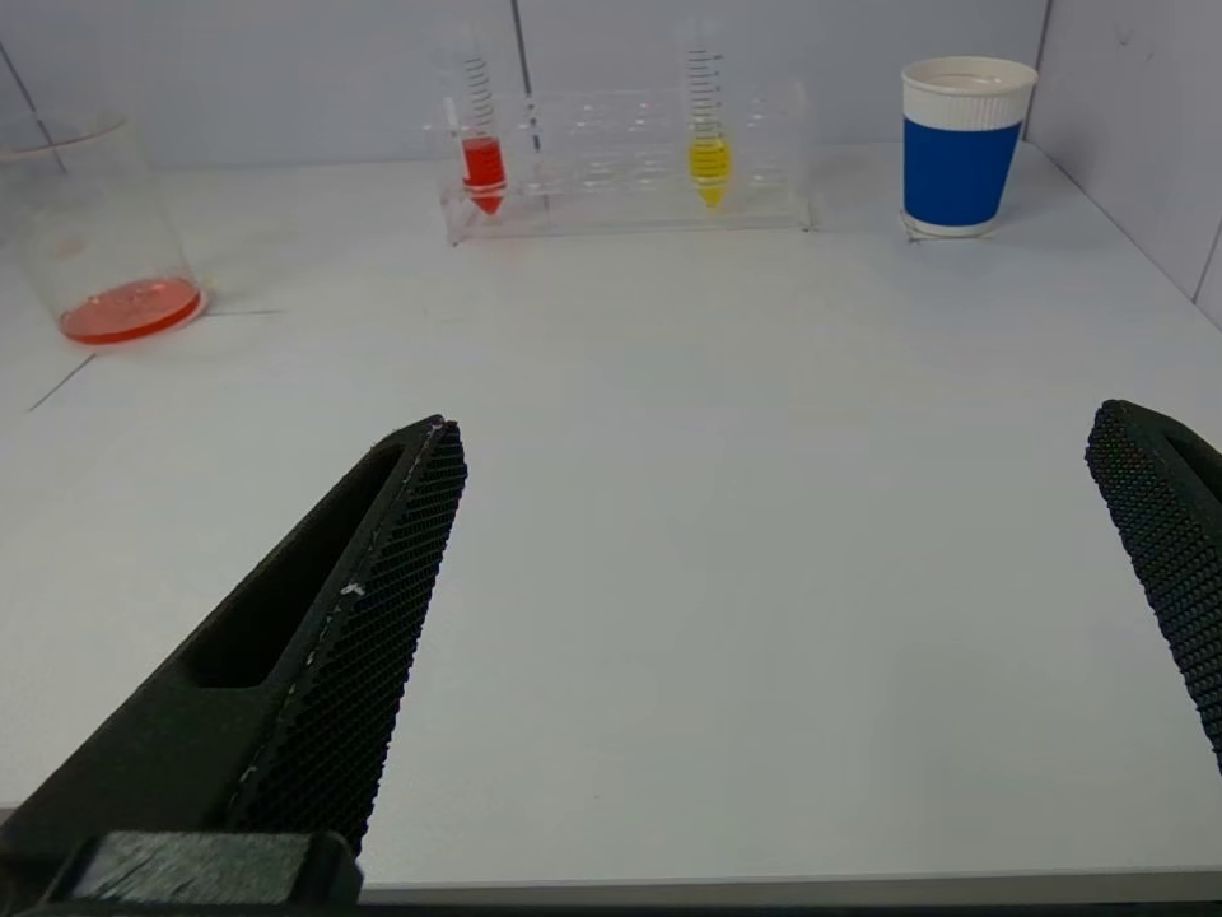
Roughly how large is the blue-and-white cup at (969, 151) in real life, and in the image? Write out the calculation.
Actual span ~ 11.1 cm
Edge pixels: (969, 56), (969, 234)
Span in pixels = 234 - 56 = 178 px
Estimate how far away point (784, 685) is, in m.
0.259
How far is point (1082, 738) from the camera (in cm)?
24.1
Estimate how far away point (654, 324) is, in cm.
44.7
